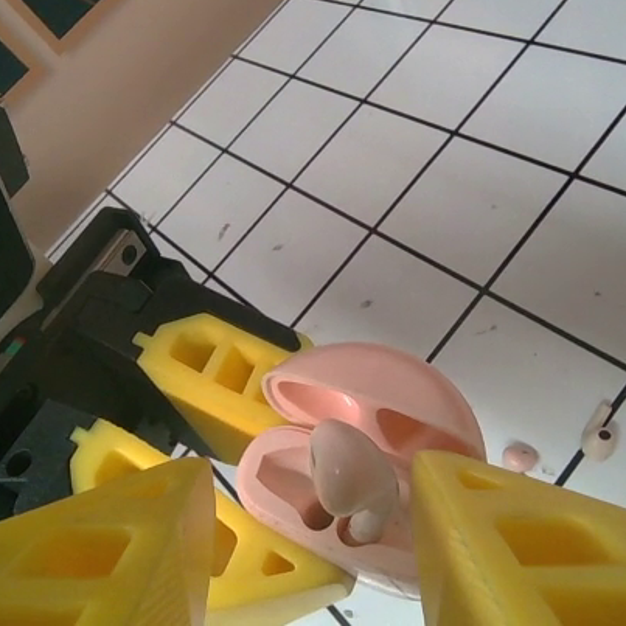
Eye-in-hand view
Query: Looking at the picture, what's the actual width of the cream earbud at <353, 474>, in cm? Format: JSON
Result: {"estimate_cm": 1.4}
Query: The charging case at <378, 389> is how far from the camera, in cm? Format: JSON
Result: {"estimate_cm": 11.5}
